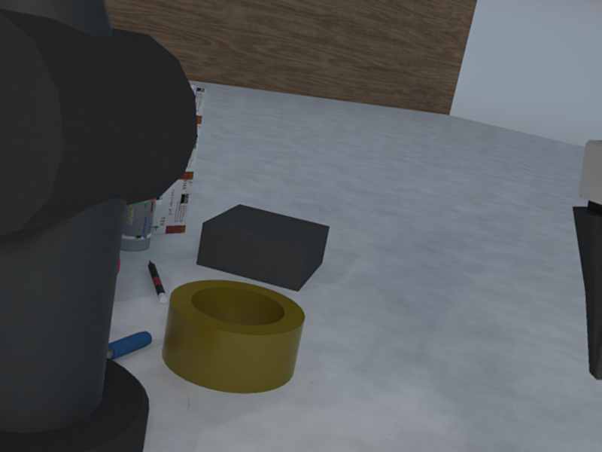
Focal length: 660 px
**Question:** How far do you reckon the pen at <157, 283> is from the box at <262, 246>?
**Answer:** 12.9 cm

**Question:** How much distance separates the camera from the plug at <129, 344>?
**Answer:** 51.5 cm

**Question:** Check: the pen at <157, 283> nearer than 100 cm to camera? Write 1 for yes and 0 for no.
**Answer:** 1

**Question:** Depth to point <79, 10>, please.
**Answer:** 31.6 cm

**Question:** Estimate how far from the lens point <7, 78> is.
**Answer:** 27.9 cm

**Question:** what is distance of the box at <262, 246> to the camera
**Answer:** 72.9 cm

**Question:** What is the depth value of point <180, 356>?
**Answer:** 50.0 cm

**Question:** how far away is point <83, 367> from the camera in this shot
**Answer:** 35.5 cm

